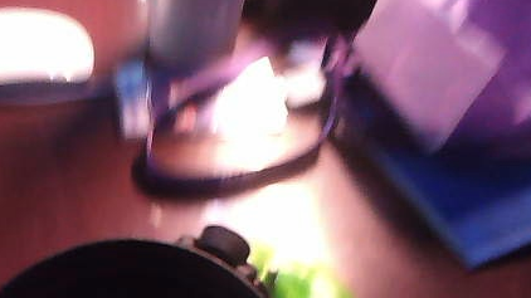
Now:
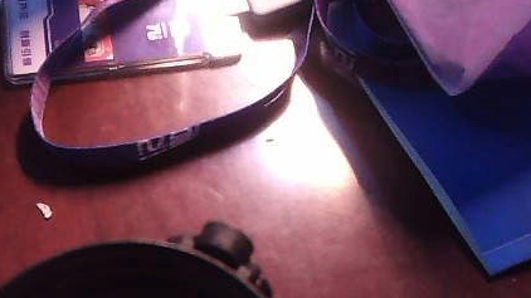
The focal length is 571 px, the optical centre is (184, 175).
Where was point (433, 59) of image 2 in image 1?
[419, 128]
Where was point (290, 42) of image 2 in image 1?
[317, 118]
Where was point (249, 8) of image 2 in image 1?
[288, 97]
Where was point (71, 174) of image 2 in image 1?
[171, 194]
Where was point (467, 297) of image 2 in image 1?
[455, 282]
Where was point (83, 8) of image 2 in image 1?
[172, 91]
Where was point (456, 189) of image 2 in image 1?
[441, 214]
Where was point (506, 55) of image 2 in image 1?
[467, 122]
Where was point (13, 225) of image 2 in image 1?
[133, 225]
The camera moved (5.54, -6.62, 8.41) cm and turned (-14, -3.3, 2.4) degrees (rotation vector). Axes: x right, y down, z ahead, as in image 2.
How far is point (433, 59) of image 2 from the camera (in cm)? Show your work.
Same point in image 1: (419, 128)
Lens distortion: small
With the camera's turn undone = (419, 128) rotated by (14, 3.3, -2.4) degrees = (467, -33)
Shift in y = -33 - 59 = -92 px
Pixels from centre = -33 - 175 = -208 px
Depth = (focal length * move down - pixels from centre * move ahead) / shift = (571 * (-6.62) - (-208) * 8.41) / (-92) = (-3780.02 - (-1749.28)) / (-92) = -2030.74 / (-92) = 22.1 cm
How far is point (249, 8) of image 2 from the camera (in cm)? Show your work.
Same point in image 1: (288, 97)
Lens distortion: small
With the camera's turn undone = (288, 97) rotated by (14, 3.3, -2.4) degrees = (324, -61)
Shift in x = 324 - 249 = 75 px
Pixels from centre = 324 - 184 = 140 px
Depth = (focal length * move right - pixels from centre * move ahead) / shift = (571 * 5.54 - 140 * 8.41) / 75 = (3163.34 - 1177.4) / 75 = 1985.94 / 75 = 26.5 cm
